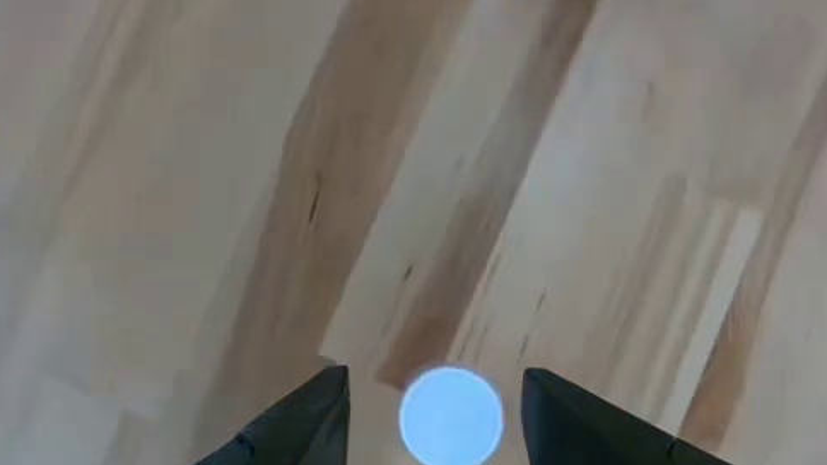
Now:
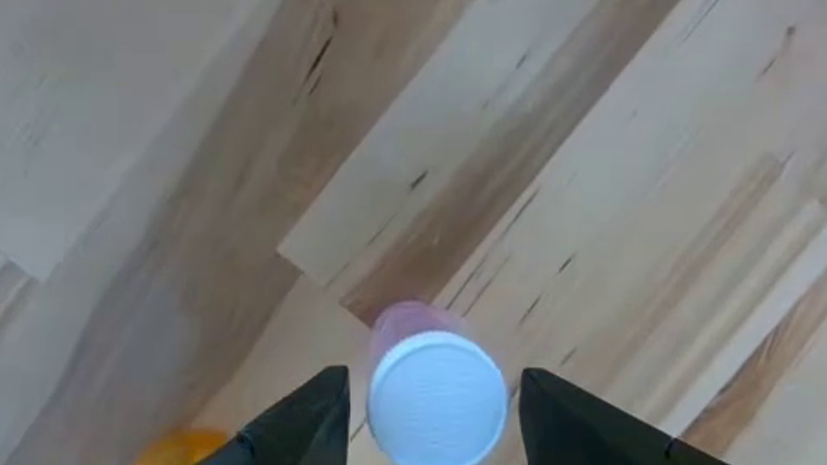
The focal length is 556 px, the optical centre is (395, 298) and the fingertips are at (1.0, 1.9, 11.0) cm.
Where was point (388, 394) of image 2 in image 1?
[415, 417]
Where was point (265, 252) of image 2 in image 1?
[310, 357]
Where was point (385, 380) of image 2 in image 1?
[410, 408]
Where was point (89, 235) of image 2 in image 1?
[180, 374]
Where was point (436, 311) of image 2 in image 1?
[449, 366]
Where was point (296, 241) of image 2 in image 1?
[331, 343]
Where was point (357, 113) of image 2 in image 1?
[351, 237]
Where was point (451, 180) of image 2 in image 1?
[433, 264]
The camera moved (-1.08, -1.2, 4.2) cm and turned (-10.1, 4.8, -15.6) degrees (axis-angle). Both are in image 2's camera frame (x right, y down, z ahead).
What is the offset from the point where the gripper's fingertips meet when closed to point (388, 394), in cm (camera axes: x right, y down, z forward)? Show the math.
Match in image 1: (415, 417)
Lens distortion: small
Corrected for the turn = (415, 417) rotated by (10.1, -4.8, 15.6) degrees = (350, 313)
Parallax in y = 313 − 394 = -81 px
Pixels from centre = 313 − 298 = 15 px
Depth = (focal length × move down − pixels from centre × move ahead) ÷ parallax = (556 × (-1.2) − 15 × 4.2) ÷ (-81) = (-667.2 − 63) ÷ (-81) = -730.2 ÷ (-81) = 9.0 cm
Right of the camera = (x − centre x) × depth ÷ focal length = (388 − 395) × 9.0 ÷ 556 = -0.1 cm
Down from the camera = (y − centre y) × depth ÷ focal length = (394 − 298) × 9.0 ÷ 556 = 1.6 cm
From the fingertips = (right, down, depth) − fingertips = (-0.1, 1.6, 9.0) − (1.0, 1.9, 11.0) = (-1.1, -0.3, -2.0) cm
Would the fingertips close on that exact spot? maybe
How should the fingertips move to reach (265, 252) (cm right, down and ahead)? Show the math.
Match in image 1: (310, 357)
Lens distortion: small
Corrected for the turn = (310, 357) rotated by (10.1, -4.8, 15.6) degrees = (262, 228)
Parallax in y = 228 − 252 = -24 px
Pixels from centre = 228 − 298 = -70 px
Depth = (focal length × move down − pixels from centre × move ahead) ÷ parallax = (556 × (-1.2) − (-70) × 4.2) ÷ (-24) = (-667.2 − (-294)) ÷ (-24) = -373.2 ÷ (-24) = 15.5 cm
Right of the camera = (x − centre x) × depth ÷ focal length = (265 − 395) × 15.5 ÷ 556 = -3.6 cm
Down from the camera = (y − centre y) × depth ÷ focal length = (252 − 298) × 15.5 ÷ 556 = -1.3 cm
From the fingertips = (right, down, depth) − fingertips = (-3.6, -1.3, 15.5) − (1.0, 1.9, 11.0) = (-4.6, -3.2, 4.5) cm
Would the fingertips close on that exact spot? no
